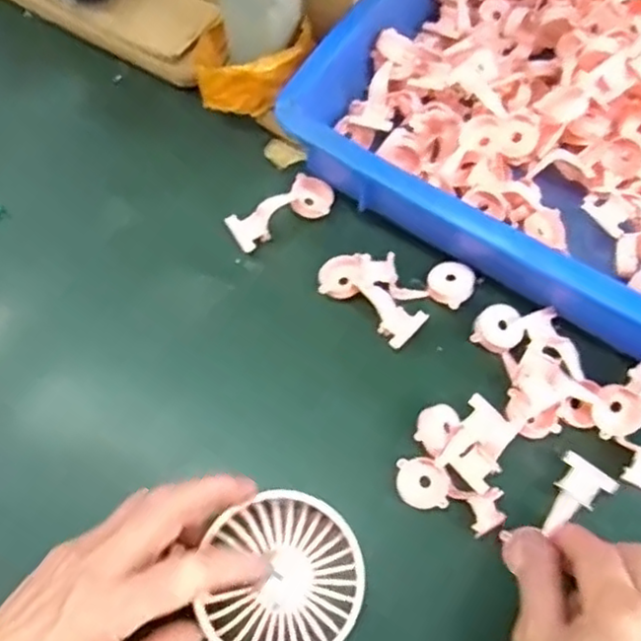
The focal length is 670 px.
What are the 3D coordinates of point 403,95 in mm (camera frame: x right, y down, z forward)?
(58, -158, 472)

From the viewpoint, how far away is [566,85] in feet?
1.426

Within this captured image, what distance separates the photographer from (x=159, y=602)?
0.316 metres

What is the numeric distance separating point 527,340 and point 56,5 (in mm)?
431

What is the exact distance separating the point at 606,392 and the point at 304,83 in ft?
0.878

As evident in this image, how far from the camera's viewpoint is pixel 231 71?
45.5 cm

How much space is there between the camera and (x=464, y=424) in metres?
0.404

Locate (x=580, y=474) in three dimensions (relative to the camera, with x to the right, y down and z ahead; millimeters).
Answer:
(149, 88, 386)

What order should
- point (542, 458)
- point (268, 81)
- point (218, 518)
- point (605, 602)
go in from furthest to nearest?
1. point (268, 81)
2. point (542, 458)
3. point (218, 518)
4. point (605, 602)

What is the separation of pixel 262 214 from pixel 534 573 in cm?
27.4

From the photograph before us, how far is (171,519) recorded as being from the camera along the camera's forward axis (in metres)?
0.335

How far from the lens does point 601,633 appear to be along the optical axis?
0.974ft

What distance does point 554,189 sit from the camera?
0.467m

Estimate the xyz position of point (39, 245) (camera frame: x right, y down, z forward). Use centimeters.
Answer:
(-39.1, -10.5, 93.7)

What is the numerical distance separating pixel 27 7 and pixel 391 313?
0.387m

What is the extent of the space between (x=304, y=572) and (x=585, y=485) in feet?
0.549

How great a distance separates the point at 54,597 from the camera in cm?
31.1

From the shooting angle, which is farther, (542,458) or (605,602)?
(542,458)

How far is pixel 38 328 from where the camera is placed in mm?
1033

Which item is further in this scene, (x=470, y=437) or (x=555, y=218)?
(x=555, y=218)

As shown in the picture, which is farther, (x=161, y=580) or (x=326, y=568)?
(x=326, y=568)

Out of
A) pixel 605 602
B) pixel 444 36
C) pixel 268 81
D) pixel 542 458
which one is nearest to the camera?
pixel 605 602

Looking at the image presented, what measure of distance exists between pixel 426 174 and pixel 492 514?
218 mm
